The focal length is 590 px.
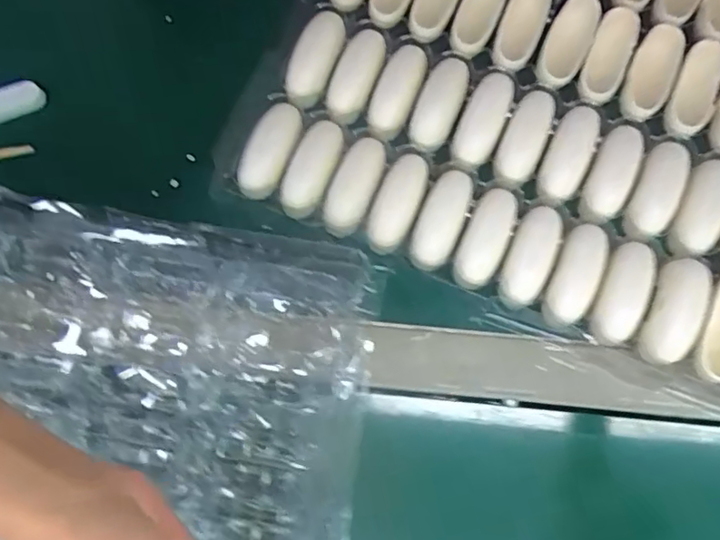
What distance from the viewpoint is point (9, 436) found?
23.5 centimetres

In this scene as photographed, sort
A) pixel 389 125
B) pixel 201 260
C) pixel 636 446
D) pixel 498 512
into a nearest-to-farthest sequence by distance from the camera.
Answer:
pixel 201 260 < pixel 389 125 < pixel 636 446 < pixel 498 512

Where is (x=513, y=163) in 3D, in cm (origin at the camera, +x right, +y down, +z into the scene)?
(10.2, -7.1, 39.7)

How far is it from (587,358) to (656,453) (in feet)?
0.547

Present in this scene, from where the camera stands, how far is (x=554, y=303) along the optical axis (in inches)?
14.64

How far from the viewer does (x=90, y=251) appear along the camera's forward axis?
368 millimetres

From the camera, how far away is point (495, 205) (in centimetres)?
39.0

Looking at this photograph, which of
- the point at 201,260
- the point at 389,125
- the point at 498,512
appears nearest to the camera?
the point at 201,260

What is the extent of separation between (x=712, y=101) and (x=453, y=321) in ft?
0.754

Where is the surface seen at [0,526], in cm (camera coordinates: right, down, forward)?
(-13.3, 9.5, 21.5)

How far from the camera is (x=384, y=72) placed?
41.2cm

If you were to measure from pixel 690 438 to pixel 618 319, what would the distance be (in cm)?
17.5

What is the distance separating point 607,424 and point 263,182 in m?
0.373

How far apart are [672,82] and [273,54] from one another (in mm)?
271

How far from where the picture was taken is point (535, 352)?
1.262 ft

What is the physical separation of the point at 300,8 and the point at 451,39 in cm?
11.5

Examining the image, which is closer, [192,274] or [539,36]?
[192,274]

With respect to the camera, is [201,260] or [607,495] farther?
[607,495]

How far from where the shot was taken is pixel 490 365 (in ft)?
1.275

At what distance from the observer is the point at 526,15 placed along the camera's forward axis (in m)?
0.416

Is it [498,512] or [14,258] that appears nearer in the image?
[14,258]

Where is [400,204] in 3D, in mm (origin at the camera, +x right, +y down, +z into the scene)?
(27, -43, 391)

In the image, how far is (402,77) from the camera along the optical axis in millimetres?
411
